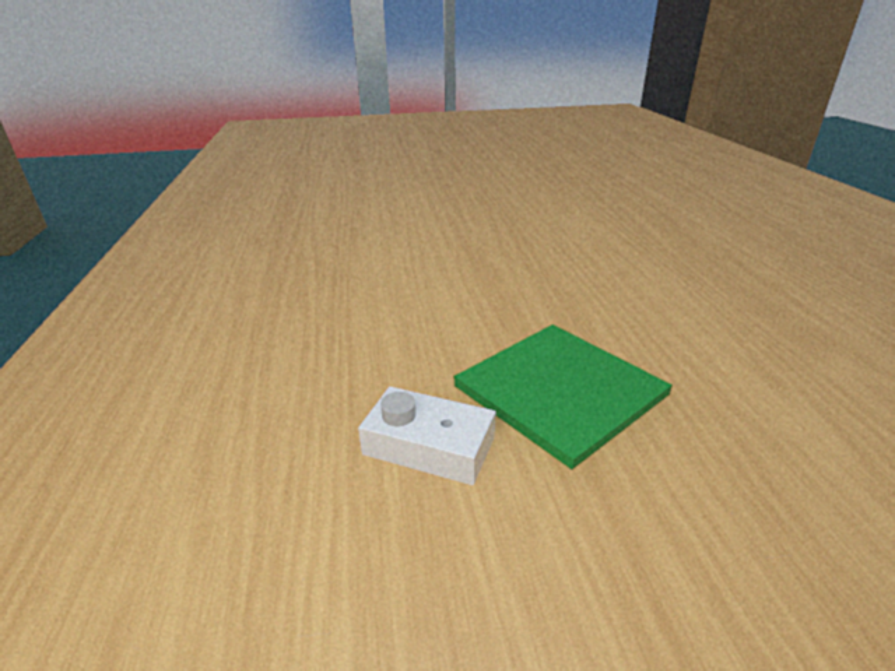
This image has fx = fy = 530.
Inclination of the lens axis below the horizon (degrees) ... 33°
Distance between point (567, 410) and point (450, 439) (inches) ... 3 inches
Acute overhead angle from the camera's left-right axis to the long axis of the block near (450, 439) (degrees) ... 21°
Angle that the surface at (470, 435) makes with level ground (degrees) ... 0°
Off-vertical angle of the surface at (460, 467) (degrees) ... 0°
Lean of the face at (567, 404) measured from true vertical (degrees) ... 90°
